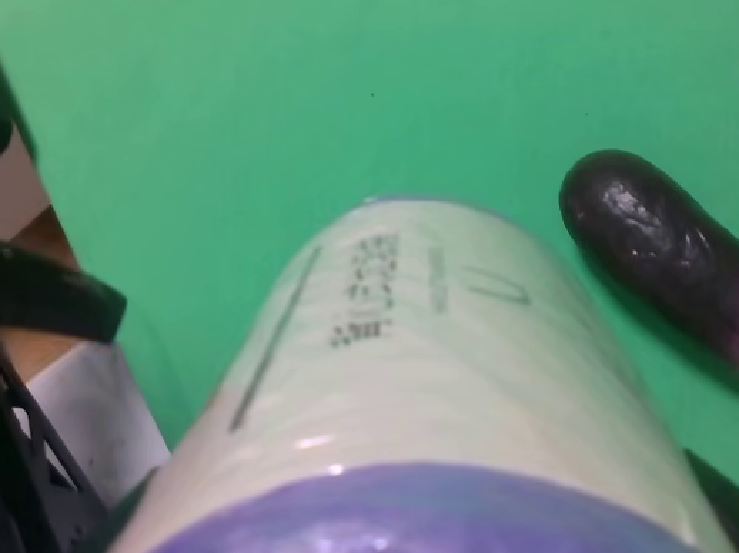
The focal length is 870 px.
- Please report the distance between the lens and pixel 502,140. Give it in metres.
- ~0.393 m
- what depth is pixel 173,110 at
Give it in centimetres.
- ~46.7 cm
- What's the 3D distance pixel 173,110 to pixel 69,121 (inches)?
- ~2.7 in
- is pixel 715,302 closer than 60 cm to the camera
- yes
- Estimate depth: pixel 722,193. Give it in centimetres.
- ~35.3 cm
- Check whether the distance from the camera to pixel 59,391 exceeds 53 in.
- no
